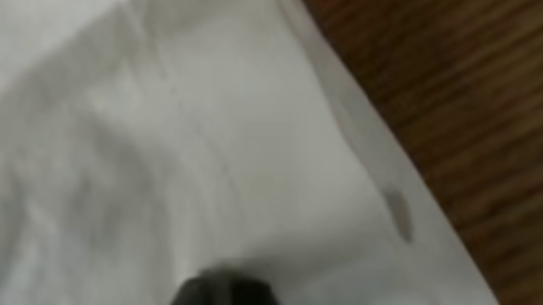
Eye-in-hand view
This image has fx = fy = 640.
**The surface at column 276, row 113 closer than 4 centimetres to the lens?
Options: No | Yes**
No

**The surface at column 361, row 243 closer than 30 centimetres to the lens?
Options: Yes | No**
Yes

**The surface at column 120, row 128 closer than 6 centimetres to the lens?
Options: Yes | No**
No

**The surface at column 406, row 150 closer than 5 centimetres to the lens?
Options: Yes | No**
No

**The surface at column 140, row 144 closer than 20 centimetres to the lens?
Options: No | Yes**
Yes

